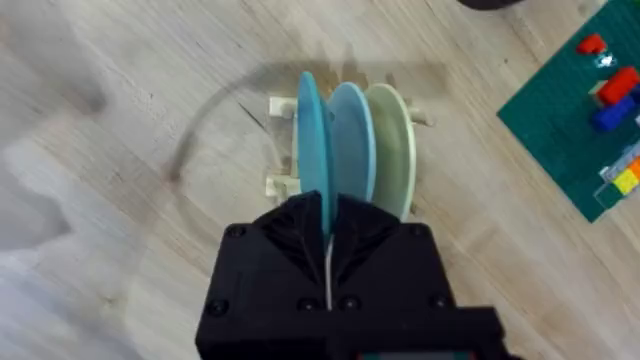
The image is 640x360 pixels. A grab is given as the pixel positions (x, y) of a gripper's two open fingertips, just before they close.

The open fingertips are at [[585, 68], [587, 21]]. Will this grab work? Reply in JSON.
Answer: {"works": true}

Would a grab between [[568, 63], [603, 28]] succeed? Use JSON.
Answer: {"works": true}

